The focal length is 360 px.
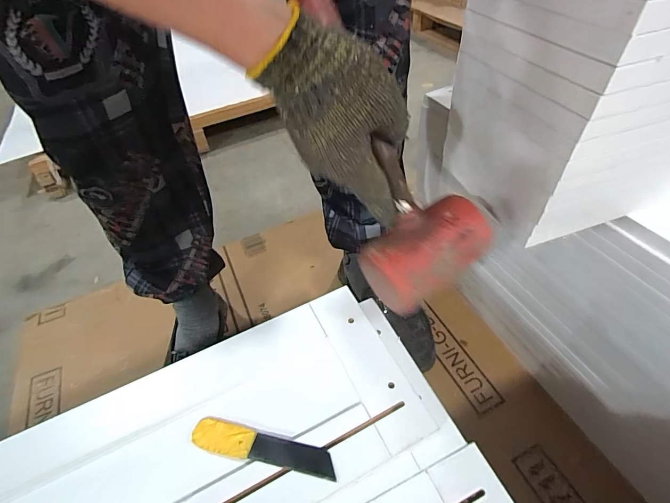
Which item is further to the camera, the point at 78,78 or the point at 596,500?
the point at 596,500

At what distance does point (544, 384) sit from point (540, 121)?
428mm

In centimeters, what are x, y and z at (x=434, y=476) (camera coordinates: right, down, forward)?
(6.8, 15.3, 24.6)

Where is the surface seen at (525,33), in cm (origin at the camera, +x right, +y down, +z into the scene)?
(12.8, -14.7, 24.3)

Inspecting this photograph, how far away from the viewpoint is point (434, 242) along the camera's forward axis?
11.51 inches

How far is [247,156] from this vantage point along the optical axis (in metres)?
1.315

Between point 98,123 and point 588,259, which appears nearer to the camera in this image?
point 98,123

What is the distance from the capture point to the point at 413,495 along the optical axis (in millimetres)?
241

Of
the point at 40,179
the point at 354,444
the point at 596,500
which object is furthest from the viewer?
the point at 40,179

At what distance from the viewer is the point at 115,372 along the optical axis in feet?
2.011

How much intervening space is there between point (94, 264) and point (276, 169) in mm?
661

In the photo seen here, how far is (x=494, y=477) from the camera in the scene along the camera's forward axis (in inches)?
9.52

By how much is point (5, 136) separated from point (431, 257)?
5.134ft

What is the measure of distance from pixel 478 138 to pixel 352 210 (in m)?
0.243

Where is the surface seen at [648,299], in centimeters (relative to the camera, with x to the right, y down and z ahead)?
(29.9, 4.5, 34.3)

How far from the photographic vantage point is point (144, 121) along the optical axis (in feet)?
1.220

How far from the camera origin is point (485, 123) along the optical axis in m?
0.313

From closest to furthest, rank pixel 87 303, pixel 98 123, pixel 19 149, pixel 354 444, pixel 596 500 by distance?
pixel 354 444, pixel 98 123, pixel 596 500, pixel 87 303, pixel 19 149

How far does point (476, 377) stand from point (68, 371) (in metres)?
0.667

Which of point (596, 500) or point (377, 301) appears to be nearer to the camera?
point (377, 301)

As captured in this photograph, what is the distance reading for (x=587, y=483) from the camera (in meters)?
0.452

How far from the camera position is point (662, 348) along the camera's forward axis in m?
0.348

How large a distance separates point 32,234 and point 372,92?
1277 mm
